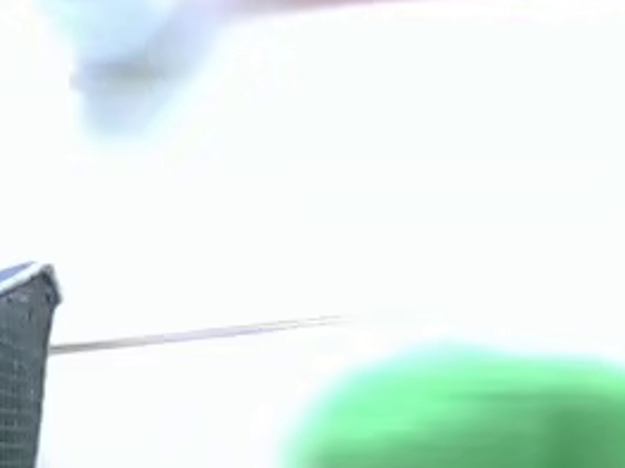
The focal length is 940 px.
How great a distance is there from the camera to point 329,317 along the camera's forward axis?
0.26m

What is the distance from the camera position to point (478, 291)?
0.832 feet

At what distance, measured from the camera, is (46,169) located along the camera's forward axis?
348 millimetres

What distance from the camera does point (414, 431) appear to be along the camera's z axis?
0.532ft

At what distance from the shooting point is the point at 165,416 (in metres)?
0.25

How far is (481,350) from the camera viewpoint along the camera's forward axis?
182mm

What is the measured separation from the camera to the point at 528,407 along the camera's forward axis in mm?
160

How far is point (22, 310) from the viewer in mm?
95
